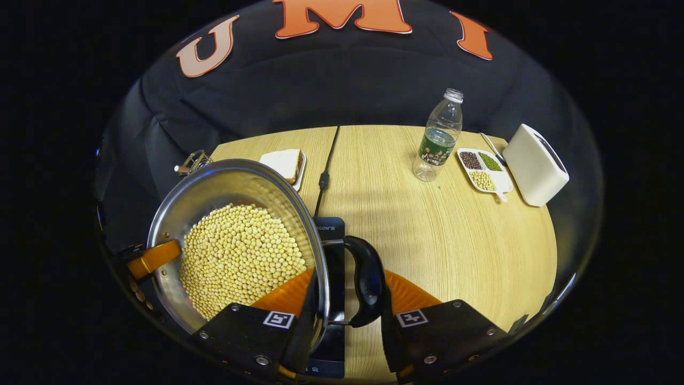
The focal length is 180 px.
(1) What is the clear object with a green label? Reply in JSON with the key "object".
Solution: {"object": "plastic bottle"}
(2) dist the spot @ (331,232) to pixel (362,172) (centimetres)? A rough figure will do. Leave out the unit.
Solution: 18
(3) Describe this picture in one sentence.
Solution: A gripper holds a metal pot of soybeans by its black handle over a table with a bottle, a divided dish of beans, a white appliance and a plate of bread.
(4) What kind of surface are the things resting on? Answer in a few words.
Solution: A light wooden table
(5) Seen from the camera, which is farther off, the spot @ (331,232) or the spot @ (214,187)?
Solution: spot @ (331,232)
